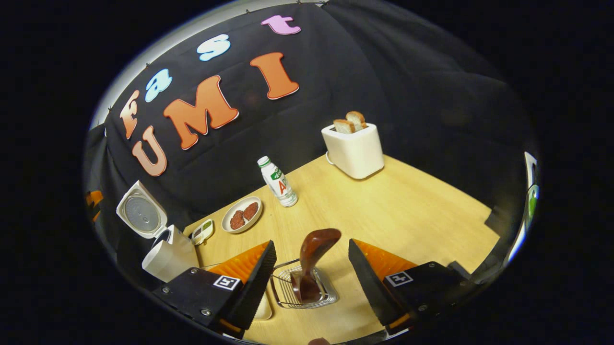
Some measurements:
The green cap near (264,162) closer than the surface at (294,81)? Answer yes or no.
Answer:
yes
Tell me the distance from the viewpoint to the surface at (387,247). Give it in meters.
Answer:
About 0.235 m.
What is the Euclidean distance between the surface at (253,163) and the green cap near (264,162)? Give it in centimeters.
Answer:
Close to 33.6 cm.
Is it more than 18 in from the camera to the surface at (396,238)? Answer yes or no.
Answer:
no
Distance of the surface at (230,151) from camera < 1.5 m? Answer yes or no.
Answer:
yes
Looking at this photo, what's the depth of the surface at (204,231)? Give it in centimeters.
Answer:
About 55.7 cm from the camera.
